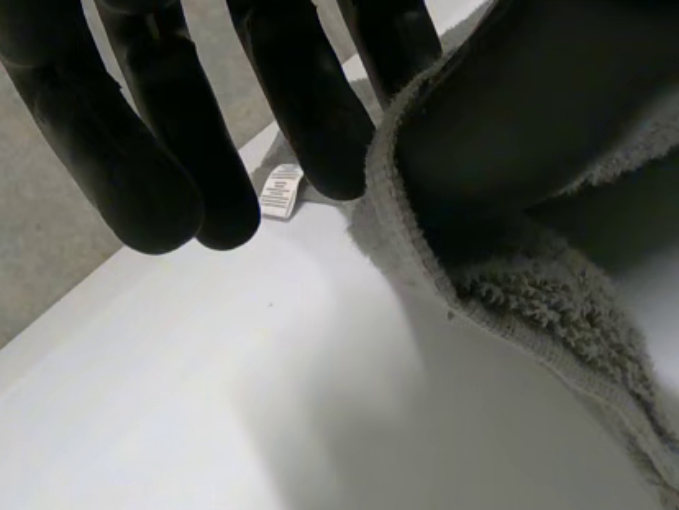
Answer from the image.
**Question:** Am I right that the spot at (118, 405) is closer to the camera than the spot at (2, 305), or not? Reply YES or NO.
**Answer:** YES.

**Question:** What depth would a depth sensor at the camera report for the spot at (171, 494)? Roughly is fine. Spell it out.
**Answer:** Two hundred thirty-six millimetres.

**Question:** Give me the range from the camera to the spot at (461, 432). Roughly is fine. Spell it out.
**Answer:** One hundred seventy-five millimetres.

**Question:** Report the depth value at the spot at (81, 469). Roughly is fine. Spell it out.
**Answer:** Three hundred millimetres.

